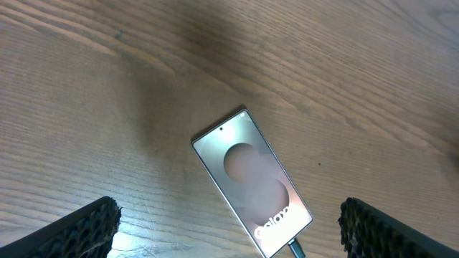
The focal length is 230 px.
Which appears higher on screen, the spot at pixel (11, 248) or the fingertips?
the fingertips
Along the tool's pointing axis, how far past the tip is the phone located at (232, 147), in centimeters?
15.8 cm
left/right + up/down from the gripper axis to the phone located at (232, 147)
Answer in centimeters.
right 0.1 cm and down 6.3 cm
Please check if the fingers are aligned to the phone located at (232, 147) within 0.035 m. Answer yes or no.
no
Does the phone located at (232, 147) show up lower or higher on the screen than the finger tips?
higher
